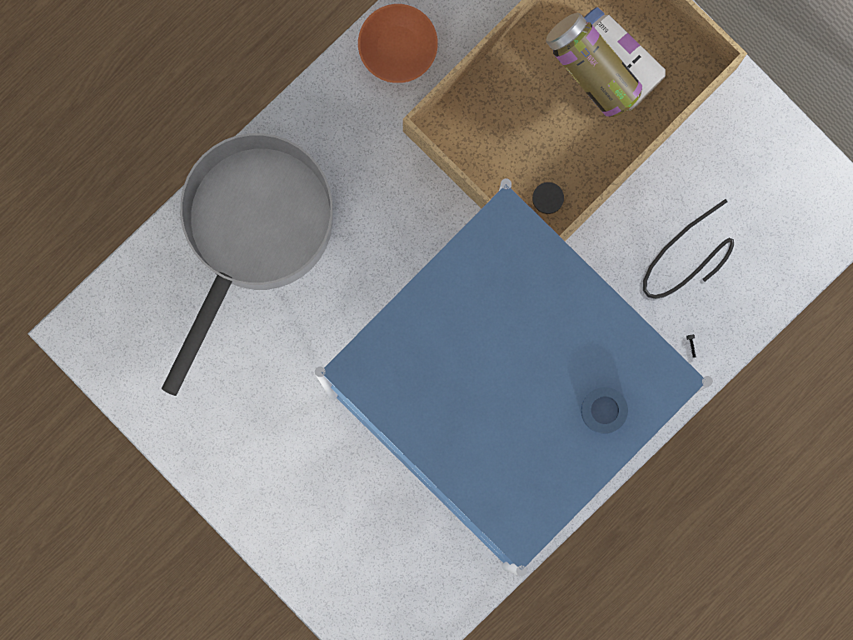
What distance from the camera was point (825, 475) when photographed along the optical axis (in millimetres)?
4925

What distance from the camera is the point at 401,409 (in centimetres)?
344.3

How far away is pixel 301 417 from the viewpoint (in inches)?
157.60

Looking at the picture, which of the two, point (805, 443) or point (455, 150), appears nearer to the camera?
point (455, 150)

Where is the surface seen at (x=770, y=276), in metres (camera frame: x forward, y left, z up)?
(4.019, -0.463, 0.059)

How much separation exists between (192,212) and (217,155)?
0.10 m

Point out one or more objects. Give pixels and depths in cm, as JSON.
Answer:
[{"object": "bowl", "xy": [397, 43], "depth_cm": 403.6}]

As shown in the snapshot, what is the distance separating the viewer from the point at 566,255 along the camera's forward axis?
11.342ft

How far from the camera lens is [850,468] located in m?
4.93

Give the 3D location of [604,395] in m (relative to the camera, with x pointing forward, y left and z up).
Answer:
(3.426, -0.204, -0.086)

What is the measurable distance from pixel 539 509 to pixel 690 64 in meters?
0.85

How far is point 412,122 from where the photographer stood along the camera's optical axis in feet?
12.83

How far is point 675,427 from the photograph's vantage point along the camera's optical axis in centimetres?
400.4

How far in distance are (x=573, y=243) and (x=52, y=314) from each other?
2.316 feet

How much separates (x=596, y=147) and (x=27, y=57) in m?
1.31

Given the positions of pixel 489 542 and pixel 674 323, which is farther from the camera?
pixel 674 323

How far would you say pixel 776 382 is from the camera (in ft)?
16.19

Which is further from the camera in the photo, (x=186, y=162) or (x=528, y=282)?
(x=186, y=162)
